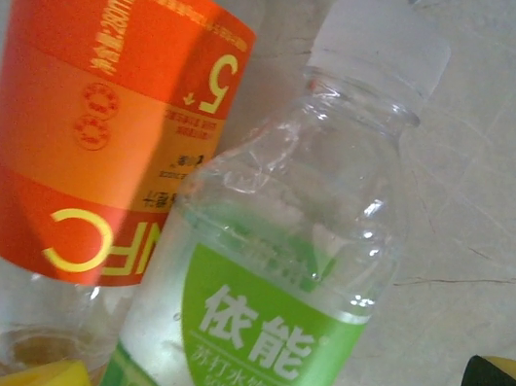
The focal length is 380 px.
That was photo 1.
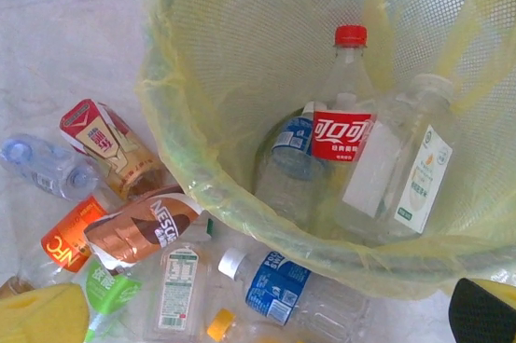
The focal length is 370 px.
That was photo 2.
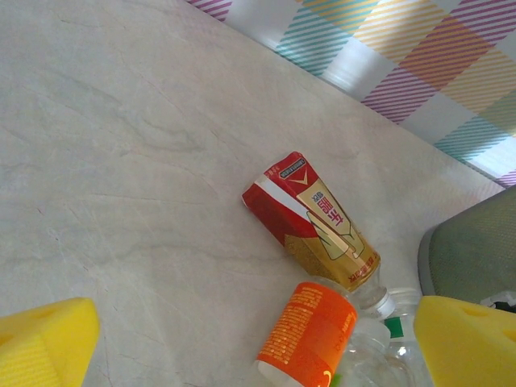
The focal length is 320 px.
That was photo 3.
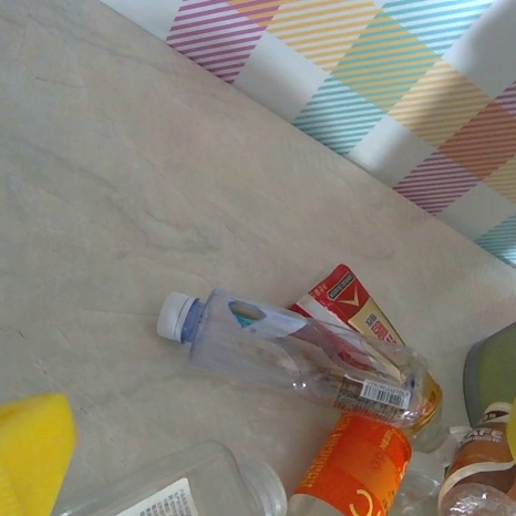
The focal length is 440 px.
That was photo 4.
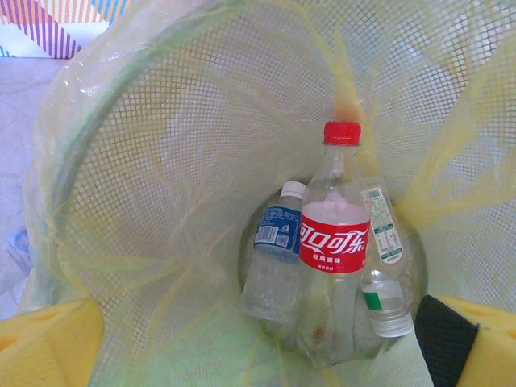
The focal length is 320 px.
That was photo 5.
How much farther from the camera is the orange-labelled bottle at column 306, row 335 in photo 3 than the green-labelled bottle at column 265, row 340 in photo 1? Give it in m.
0.16 m
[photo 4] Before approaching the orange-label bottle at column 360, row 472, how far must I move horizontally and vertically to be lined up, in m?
right: 0.05 m, then down: 0.18 m
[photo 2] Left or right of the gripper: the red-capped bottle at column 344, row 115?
right
